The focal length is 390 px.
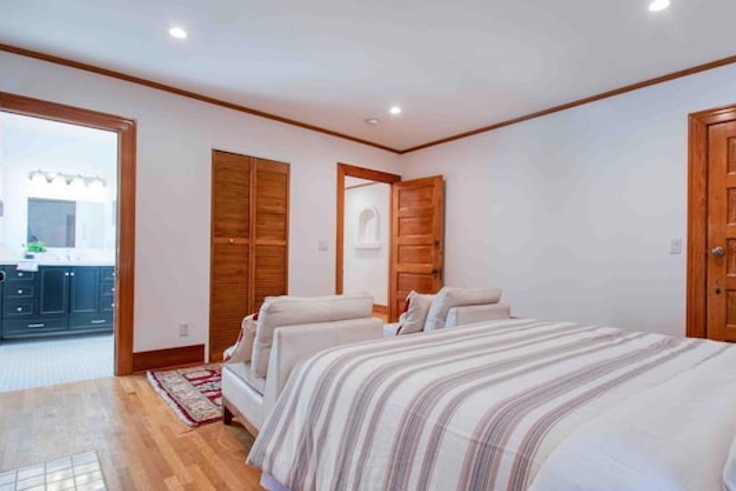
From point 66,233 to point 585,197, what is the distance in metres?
6.41

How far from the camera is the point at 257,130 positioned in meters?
4.15

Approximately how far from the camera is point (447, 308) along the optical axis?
256cm

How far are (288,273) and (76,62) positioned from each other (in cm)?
250

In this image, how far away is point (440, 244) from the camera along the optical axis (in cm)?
471

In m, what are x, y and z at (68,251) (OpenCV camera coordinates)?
(-3.99, 0.08, 5.59)

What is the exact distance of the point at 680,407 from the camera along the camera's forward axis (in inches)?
34.4

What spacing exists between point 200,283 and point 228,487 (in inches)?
90.6

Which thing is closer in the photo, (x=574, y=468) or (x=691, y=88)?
(x=574, y=468)

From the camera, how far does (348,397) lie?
1.30 meters

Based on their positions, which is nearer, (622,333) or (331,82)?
(622,333)

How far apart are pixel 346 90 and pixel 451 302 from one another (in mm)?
2117

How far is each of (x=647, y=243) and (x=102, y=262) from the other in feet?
19.6

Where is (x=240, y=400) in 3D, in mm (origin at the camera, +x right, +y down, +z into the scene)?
(-675, 830, 2179)

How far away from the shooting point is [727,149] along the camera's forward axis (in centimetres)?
269

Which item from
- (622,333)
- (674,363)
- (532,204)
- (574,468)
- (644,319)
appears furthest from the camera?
(532,204)

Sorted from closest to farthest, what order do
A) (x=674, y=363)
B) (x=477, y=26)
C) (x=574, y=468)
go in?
(x=574, y=468) < (x=674, y=363) < (x=477, y=26)

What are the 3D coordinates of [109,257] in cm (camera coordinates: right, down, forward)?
(-359, 16, 580)

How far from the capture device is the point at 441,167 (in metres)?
4.87

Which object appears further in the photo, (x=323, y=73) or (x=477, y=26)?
(x=323, y=73)

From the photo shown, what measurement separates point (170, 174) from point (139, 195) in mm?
310

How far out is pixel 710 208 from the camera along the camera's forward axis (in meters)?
2.74

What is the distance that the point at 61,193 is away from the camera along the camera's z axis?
5548 millimetres
